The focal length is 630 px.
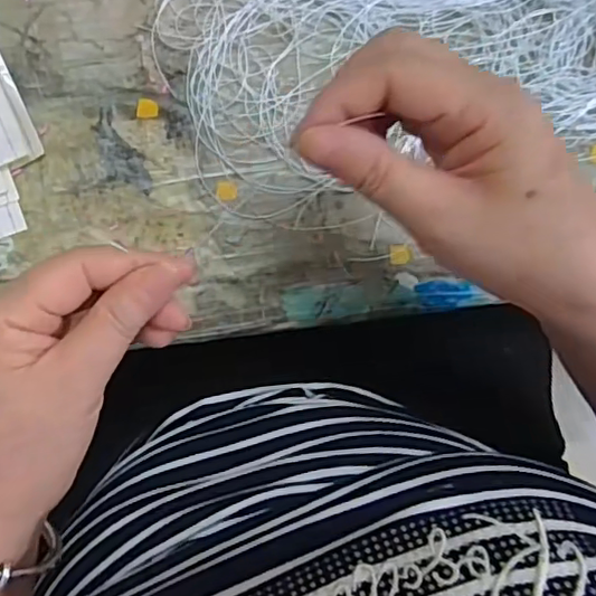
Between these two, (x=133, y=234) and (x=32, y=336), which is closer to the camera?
(x=32, y=336)

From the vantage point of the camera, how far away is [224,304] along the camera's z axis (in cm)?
34.0

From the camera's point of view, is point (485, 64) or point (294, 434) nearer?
point (294, 434)

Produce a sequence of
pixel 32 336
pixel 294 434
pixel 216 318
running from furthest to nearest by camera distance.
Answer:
pixel 216 318
pixel 294 434
pixel 32 336

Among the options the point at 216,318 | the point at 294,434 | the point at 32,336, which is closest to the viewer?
the point at 32,336

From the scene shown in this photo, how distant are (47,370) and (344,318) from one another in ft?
0.591

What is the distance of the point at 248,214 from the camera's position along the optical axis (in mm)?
338

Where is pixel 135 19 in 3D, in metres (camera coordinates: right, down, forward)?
(-0.089, -0.154, 0.319)

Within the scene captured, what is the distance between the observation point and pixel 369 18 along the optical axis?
34.4 cm

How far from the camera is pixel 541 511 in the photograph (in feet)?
0.750

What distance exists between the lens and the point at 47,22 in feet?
1.014

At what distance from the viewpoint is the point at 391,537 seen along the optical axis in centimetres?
22.1

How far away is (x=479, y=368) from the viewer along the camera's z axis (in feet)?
1.577

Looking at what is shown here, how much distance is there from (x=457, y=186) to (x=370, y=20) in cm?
16.7

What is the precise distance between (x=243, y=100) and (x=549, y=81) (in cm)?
17.4

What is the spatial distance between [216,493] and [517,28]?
29.6 centimetres

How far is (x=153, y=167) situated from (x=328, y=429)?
16.0 centimetres

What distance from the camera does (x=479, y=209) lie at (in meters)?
0.224

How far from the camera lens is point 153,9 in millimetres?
321

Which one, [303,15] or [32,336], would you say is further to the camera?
[303,15]

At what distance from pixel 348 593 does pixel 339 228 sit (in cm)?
18.9

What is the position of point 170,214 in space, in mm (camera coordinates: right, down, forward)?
(-70, -46, 331)

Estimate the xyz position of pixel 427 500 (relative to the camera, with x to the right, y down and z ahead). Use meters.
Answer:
(0.041, 0.066, 0.232)
